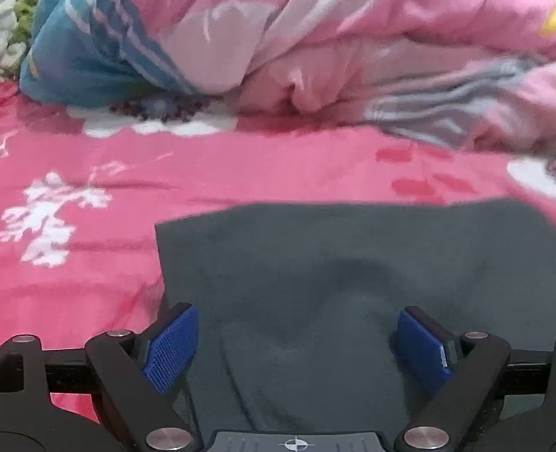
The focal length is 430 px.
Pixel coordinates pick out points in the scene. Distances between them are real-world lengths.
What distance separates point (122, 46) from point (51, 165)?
17.1cm

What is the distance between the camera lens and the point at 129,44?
428 millimetres

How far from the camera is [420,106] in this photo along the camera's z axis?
0.516 meters

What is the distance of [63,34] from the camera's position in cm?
38.1

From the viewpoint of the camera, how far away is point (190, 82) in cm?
49.0

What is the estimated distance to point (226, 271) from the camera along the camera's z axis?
0.533 ft

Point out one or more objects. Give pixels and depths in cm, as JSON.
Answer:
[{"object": "dark grey garment", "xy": [355, 270], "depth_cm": 16.5}]

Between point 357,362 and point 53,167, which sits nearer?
point 357,362

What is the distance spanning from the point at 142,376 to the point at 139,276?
0.460 feet

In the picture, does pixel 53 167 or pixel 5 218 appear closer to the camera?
pixel 5 218

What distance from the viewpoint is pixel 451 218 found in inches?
8.14

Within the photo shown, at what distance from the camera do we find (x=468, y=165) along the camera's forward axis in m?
0.471

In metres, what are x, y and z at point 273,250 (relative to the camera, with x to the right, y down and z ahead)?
(-0.002, 0.010, 0.170)

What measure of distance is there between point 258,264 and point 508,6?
21.25 inches

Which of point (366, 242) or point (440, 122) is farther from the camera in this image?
point (440, 122)

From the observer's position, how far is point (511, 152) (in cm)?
53.2

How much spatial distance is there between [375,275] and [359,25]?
394mm

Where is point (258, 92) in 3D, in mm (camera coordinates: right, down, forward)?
(-24, -159, 499)
